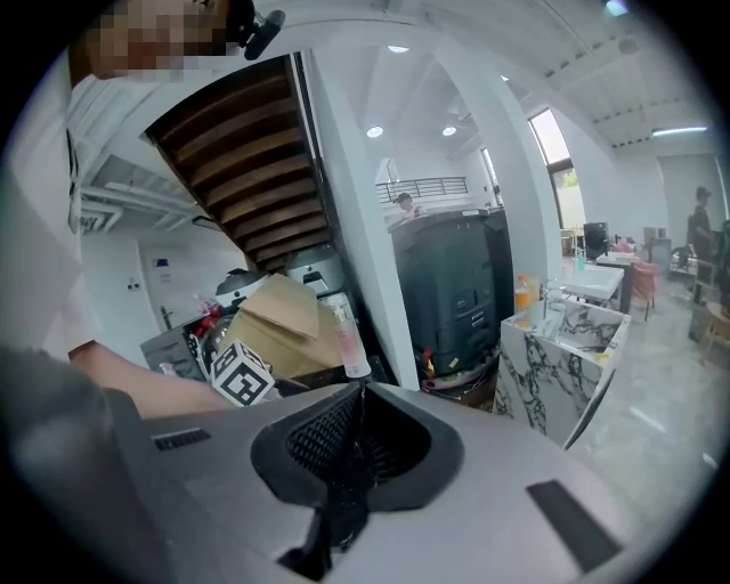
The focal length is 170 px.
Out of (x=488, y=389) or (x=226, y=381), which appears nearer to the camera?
(x=226, y=381)

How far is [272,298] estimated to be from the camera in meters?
0.59

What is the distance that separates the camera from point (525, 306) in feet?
1.81

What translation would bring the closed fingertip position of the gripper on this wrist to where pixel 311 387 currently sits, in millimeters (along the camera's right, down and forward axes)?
(-166, 243, 395)

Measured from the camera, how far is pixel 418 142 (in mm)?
4295

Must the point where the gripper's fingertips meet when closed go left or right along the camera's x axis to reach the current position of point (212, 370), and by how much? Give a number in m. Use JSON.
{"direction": "left", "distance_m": 0.223}

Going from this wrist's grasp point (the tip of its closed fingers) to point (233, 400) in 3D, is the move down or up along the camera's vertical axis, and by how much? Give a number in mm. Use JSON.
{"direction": "down", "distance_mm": 92}

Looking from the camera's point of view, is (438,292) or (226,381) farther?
(438,292)

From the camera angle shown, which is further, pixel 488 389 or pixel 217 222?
pixel 217 222

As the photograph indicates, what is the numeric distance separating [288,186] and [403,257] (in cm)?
152.5

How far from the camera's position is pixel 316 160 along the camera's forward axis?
1.42 meters

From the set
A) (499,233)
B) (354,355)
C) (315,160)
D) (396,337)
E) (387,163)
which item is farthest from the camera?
(387,163)

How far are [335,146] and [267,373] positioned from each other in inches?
43.40

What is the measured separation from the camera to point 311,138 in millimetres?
1233

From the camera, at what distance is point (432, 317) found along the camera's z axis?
0.92 m

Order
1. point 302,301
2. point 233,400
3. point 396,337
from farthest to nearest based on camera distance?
point 396,337, point 302,301, point 233,400

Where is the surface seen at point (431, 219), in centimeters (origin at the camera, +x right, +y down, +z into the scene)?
(32.1, -37.0, 76.7)

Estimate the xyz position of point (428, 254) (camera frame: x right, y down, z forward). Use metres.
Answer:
(0.319, -0.207, 0.835)

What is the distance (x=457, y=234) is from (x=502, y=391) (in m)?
0.86

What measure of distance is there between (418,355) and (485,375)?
46.5 centimetres

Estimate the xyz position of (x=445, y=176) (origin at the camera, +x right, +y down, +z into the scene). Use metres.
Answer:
(2.650, -3.976, 4.752)

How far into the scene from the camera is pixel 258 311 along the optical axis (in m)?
0.46

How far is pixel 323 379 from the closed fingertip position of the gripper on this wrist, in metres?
0.50

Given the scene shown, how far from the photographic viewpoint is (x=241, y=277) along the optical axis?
1.33 metres

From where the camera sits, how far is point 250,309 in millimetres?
452

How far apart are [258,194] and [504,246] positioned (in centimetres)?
227.5

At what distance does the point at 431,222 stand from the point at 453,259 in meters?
0.22
